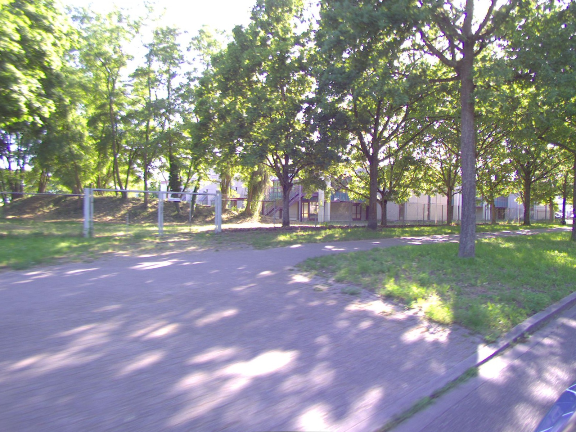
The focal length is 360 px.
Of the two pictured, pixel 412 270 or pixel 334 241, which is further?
pixel 334 241

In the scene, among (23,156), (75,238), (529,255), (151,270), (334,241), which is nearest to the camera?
(151,270)

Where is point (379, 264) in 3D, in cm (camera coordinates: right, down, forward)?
(213, 108, 832)

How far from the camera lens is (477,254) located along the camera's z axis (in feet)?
30.6

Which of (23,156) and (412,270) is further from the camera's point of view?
(23,156)

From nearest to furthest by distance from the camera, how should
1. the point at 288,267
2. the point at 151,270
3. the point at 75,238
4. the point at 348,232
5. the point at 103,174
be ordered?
the point at 151,270, the point at 288,267, the point at 75,238, the point at 348,232, the point at 103,174

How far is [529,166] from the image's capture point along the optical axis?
1350 inches

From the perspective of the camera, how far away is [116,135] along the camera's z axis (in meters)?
30.4

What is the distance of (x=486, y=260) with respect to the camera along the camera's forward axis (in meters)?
8.89

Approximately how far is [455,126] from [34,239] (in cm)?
2566

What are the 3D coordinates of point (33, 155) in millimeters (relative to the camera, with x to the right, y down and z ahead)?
(-18240, -4186, 25690)

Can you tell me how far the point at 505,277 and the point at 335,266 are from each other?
11.2 feet

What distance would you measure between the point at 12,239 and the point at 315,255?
8.68 metres

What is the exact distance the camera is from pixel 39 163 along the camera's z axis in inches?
1030

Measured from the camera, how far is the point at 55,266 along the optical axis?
25.1 feet

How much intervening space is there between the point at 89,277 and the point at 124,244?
177 inches

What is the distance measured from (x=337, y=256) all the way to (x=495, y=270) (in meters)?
3.52

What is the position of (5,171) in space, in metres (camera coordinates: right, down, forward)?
(-28.54, -4.32, 36.36)

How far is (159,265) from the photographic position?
8.08 m

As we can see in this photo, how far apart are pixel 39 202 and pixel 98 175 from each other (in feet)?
33.5

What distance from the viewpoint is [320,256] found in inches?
365

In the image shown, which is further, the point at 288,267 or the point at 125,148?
the point at 125,148

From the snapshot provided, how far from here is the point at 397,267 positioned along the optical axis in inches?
309
